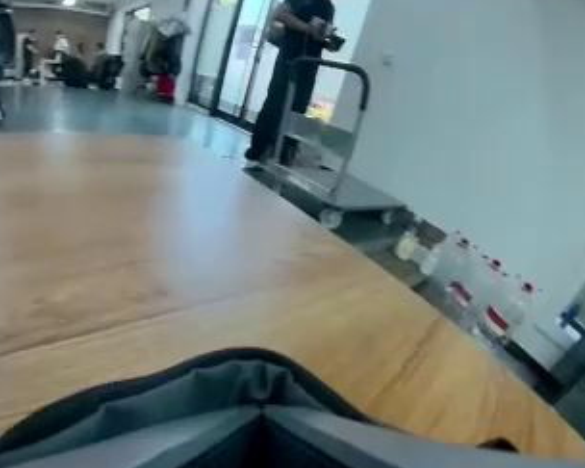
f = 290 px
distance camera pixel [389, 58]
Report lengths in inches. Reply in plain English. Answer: In this image, the depth of pixel [389, 58] is roughly 89.1 in.
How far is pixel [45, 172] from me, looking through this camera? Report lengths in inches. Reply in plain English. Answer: In camera coordinates, pixel [45, 172] has a depth of 11.4 in.
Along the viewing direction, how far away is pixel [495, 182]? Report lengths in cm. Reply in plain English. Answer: The depth of pixel [495, 182] is 187.8 cm.
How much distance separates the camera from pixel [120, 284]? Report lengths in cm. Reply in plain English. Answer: The estimated depth of pixel [120, 284] from the camera is 19.0 cm.
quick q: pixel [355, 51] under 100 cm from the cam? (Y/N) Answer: N
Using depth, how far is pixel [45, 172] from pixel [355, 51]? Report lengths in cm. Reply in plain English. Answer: From pixel [45, 172] to pixel [355, 51] it is 282.1 cm.
